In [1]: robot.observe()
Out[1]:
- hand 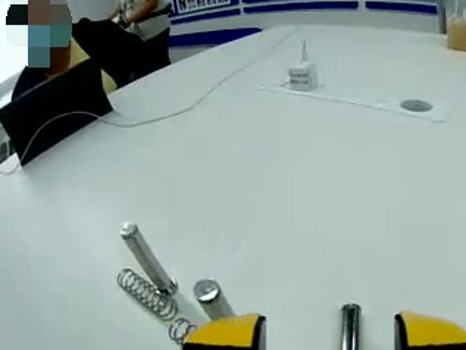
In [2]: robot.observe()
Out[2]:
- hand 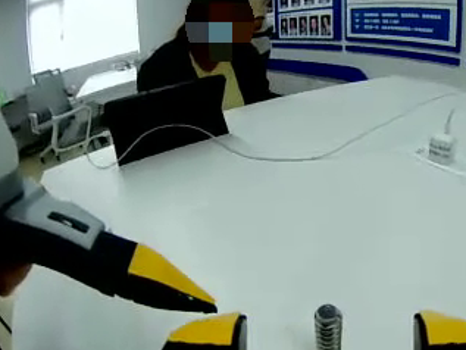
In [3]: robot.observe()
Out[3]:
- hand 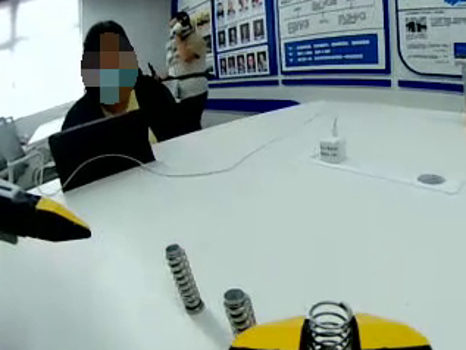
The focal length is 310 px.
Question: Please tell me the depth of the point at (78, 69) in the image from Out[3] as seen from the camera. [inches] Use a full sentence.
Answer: The point at (78, 69) in the image from Out[3] appears at a camera distance of 162.5 inches.

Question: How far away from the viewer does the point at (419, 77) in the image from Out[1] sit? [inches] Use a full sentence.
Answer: The estimated depth of the point at (419, 77) in the image from Out[1] from the camera is 16.2 inches.

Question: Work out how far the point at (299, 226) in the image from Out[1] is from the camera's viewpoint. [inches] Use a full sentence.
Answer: The point at (299, 226) in the image from Out[1] sits 8.6 inches from the camera.

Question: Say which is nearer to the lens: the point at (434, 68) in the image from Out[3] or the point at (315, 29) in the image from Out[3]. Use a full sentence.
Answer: The nearer to the camera, of the point at (434, 68) in the image from Out[3] and the point at (315, 29) in the image from Out[3], is the point at (434, 68) in the image from Out[3].

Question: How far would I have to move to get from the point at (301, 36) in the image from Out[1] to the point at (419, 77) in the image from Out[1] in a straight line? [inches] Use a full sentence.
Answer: The straight-line distance between the point at (301, 36) in the image from Out[1] and the point at (419, 77) in the image from Out[1] is 20.0 inches.

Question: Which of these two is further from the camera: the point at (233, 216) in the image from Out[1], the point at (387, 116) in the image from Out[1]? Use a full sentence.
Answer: Of the pair the point at (233, 216) in the image from Out[1] and the point at (387, 116) in the image from Out[1], the one farther out is the point at (387, 116) in the image from Out[1].

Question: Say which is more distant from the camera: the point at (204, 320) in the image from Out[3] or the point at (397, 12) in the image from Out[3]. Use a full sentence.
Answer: Between the point at (204, 320) in the image from Out[3] and the point at (397, 12) in the image from Out[3], the one lying at greater depth is the point at (397, 12) in the image from Out[3].

